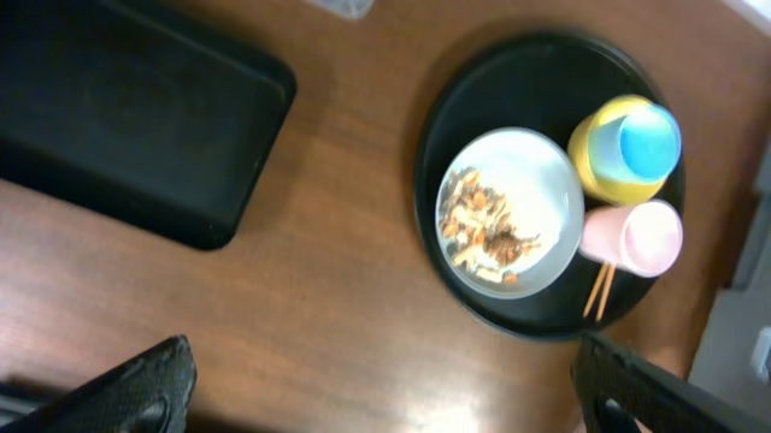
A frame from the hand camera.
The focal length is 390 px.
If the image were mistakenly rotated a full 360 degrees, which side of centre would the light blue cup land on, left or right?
Right
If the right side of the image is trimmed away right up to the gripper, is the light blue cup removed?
Yes
